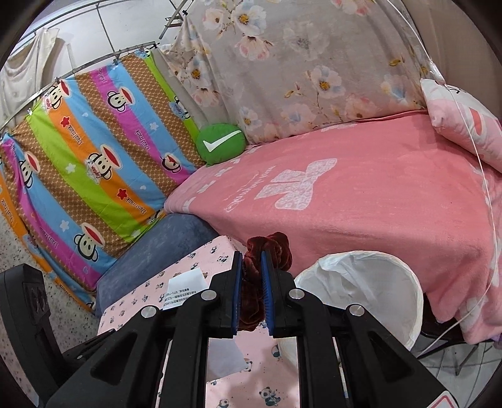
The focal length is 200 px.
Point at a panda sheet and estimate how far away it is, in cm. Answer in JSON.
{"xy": [91, 166], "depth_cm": 78.0}
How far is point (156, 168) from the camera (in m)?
1.098
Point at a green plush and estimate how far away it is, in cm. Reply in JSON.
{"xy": [216, 146], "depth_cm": 127.5}
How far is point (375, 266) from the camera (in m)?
0.308
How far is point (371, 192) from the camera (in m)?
0.393
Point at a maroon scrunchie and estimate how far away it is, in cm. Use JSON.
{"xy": [253, 281], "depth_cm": 11.5}
